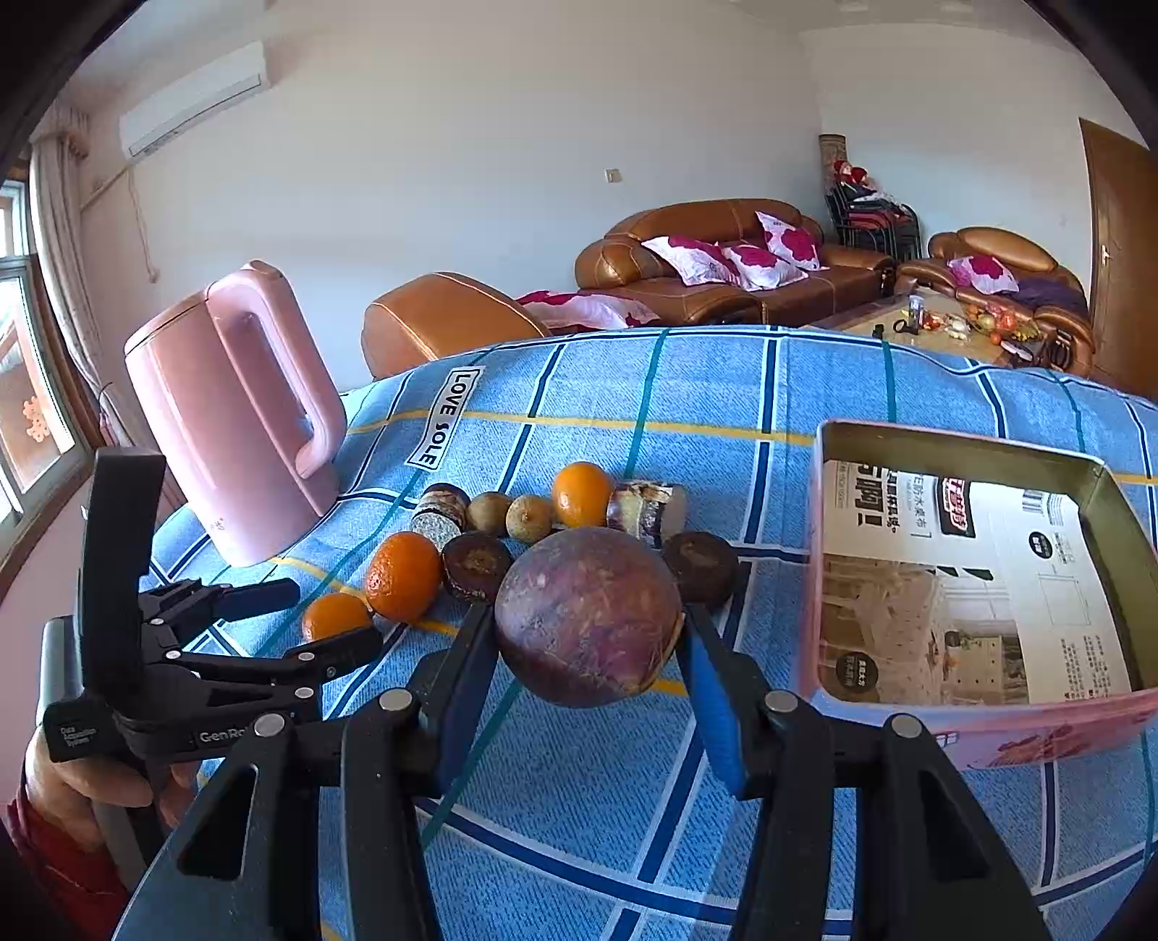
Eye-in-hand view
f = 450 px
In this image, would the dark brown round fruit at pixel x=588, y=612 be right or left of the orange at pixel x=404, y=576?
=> Right.
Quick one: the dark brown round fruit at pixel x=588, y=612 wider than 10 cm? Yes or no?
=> No.
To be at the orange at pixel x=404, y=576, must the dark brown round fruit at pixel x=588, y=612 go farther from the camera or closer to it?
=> Farther.
